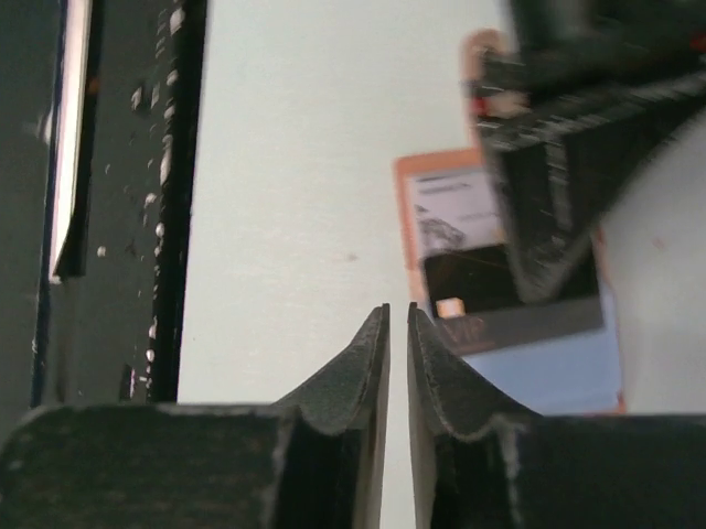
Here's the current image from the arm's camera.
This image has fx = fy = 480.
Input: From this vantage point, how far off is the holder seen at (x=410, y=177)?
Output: 24.2 centimeters
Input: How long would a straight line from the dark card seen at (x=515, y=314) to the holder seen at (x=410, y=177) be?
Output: 8.7 centimeters
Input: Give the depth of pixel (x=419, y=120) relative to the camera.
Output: 24.7 centimeters
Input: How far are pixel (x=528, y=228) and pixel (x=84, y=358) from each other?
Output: 23.6 centimeters
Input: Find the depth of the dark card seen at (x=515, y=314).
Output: 23.0 centimeters
